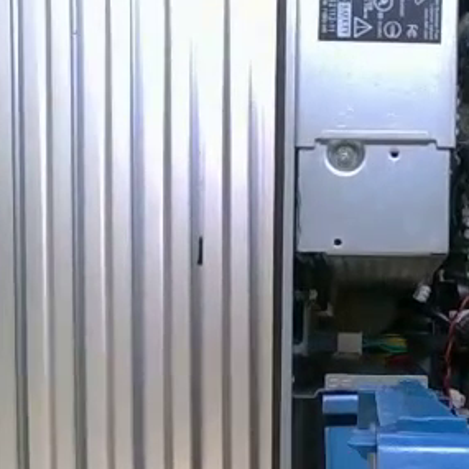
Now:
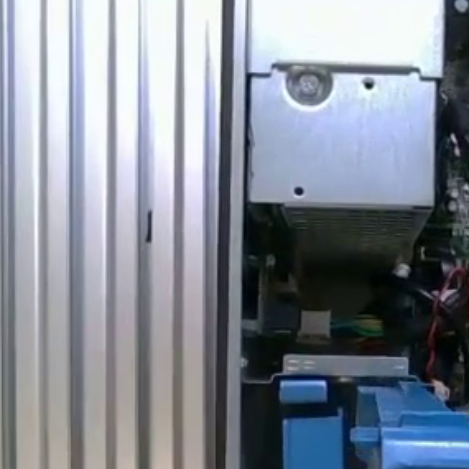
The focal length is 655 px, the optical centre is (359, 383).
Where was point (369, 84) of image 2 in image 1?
[394, 153]
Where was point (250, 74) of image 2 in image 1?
[298, 147]
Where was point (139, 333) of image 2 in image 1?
[192, 346]
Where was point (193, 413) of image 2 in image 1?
[239, 417]
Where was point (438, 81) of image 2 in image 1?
[451, 148]
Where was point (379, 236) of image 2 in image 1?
[404, 268]
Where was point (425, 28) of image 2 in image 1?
[440, 107]
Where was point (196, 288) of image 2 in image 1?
[242, 307]
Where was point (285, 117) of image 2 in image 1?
[327, 181]
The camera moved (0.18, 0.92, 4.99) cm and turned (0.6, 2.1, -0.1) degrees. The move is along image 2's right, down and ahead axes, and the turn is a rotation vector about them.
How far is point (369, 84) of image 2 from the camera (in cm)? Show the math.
Same point in image 1: (394, 153)
Lens distortion: small
With the camera's turn undone = (394, 153) rotated by (-0.6, -2.1, 0.1) degrees = (370, 161)
Shift in y = 161 - 84 = 77 px
Pixels from centre = 161 - 383 = -222 px
Depth = (focal length × move down - pixels from centre × move ahead) / shift = (655 × 0.92 - (-222) × 4.99) / 77 = (602.6 - (-1107.78)) / 77 = 1710.38 / 77 = 22.2 cm
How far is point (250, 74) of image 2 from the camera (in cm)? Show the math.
Same point in image 1: (298, 147)
Lens distortion: small
With the camera's turn undone = (298, 147) rotated by (-0.6, -2.1, 0.1) degrees = (274, 154)
Shift in y = 154 - 74 = 80 px
Pixels from centre = 154 - 383 = -229 px
Depth = (focal length × move down - pixels from centre × move ahead) / shift = (655 × 0.92 - (-229) × 4.99) / 80 = (602.6 - (-1142.71)) / 80 = 1745.31 / 80 = 21.8 cm
